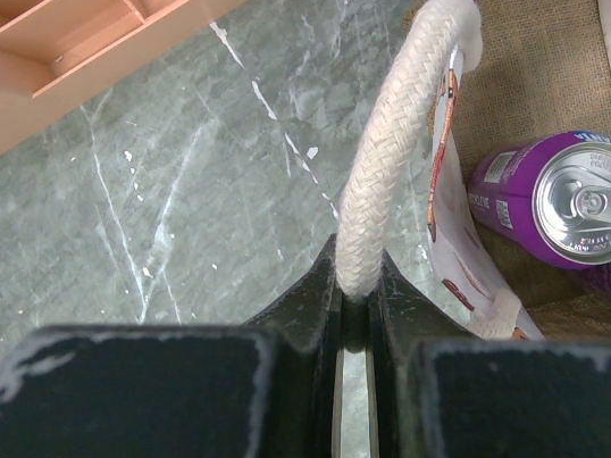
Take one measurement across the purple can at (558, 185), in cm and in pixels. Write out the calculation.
True size ≈ 6.0 cm
Edges: (545, 139), (582, 269)
Size in pixels = √((582 − 545)² + (269 − 139)²) = 135 px
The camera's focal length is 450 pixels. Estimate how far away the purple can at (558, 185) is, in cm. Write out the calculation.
Distance from the camera = focal length × true size / size in pixels = 450 × 6.0 / 135 = 20.0 cm
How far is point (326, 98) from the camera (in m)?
0.30
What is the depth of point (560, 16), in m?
0.30
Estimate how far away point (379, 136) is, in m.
0.08
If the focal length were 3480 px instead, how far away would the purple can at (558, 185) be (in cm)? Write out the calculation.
Distance from the camera = focal length × true size / size in pixels = 3480 × 6.0 / 135 = 154.7 cm
